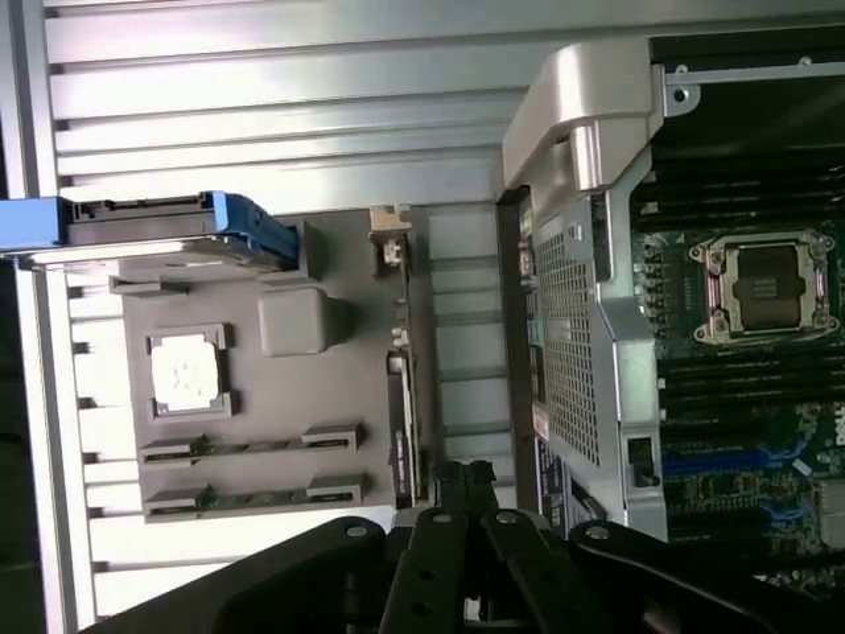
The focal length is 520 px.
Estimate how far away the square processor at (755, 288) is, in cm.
36.4
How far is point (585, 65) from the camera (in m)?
0.205
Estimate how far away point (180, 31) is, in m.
0.364
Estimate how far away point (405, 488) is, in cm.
29.2
